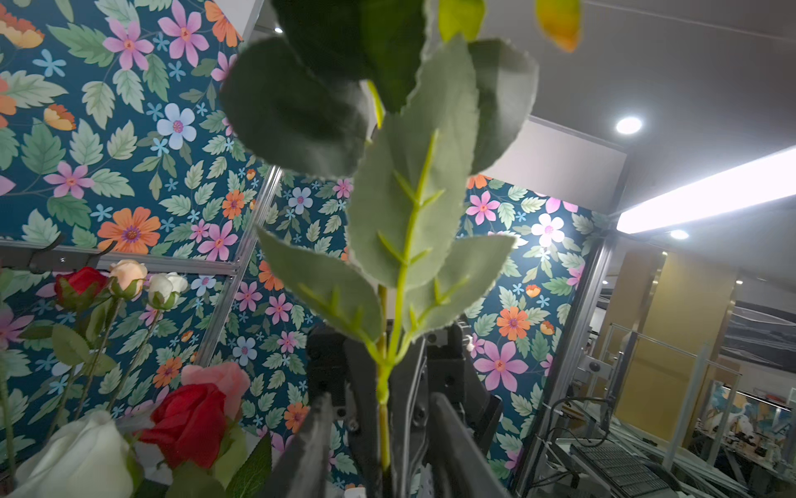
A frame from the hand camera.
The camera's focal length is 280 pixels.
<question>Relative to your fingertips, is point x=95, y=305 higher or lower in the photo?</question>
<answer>higher</answer>
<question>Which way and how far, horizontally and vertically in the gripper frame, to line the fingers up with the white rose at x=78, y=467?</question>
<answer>17.7 centimetres to the left, 8.9 centimetres down</answer>
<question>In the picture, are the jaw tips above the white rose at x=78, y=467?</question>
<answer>yep</answer>
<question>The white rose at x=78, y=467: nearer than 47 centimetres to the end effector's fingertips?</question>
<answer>yep</answer>
